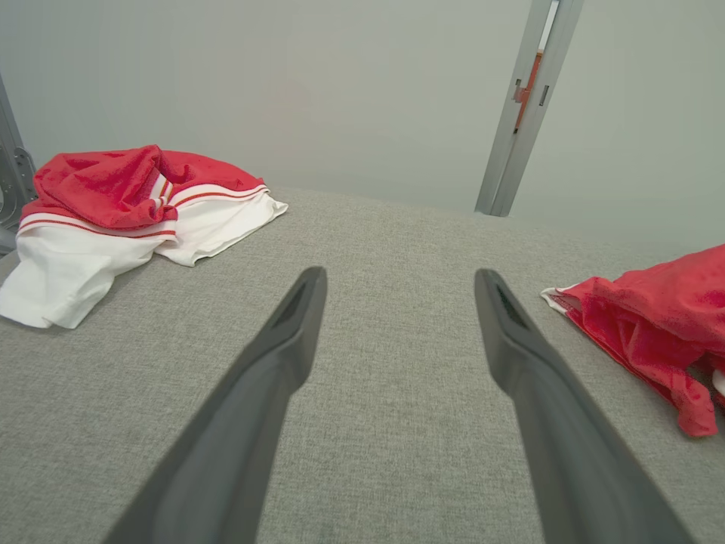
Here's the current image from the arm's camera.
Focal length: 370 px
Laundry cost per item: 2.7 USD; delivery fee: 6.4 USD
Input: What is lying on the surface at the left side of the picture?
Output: A crumpled red and white cloth
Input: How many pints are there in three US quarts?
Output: There are 6 pints in three US quarts.
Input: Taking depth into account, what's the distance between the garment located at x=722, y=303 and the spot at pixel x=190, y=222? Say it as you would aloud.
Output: forty-one centimetres
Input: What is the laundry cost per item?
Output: 2.7 USD
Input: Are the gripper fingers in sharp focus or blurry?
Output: Somewhat blurry
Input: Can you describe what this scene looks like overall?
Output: Two crumpled pieces of red and white cloth lie on a grey fabric-like surface, one towards each side. A pale panel with a metal post stands behind them. Two dark gripper fingers reach in from the bottom of the picture.
